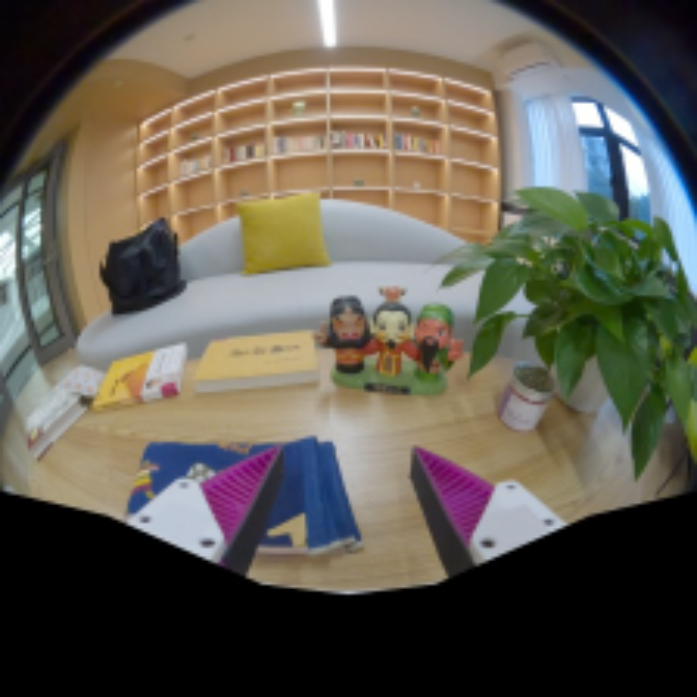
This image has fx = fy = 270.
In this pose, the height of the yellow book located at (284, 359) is 2.6 cm.
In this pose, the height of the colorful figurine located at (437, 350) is 11.0 cm.
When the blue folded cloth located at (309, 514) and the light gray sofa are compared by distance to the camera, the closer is the blue folded cloth.
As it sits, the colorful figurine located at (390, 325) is 11.5 cm tall.
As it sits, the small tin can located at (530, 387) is 6.9 cm tall.
